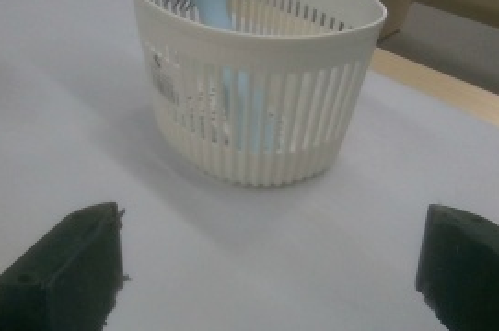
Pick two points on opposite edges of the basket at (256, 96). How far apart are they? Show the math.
True size ≈ 12.4 cm
Edge pixels: (151, 81), (363, 81)
Apparent size = 363 - 151 = 212 px
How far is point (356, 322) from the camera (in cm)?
19.7
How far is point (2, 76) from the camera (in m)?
0.34
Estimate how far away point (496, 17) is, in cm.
134.9
